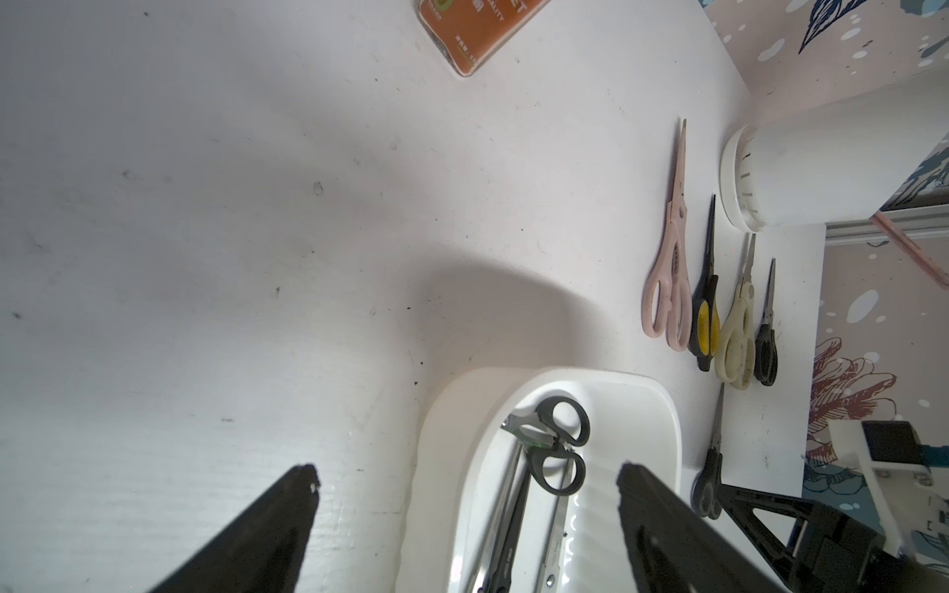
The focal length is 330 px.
the scissors at x=667, y=278 lateral side: right
the scissors at x=667, y=278 camera depth (cm): 30.8
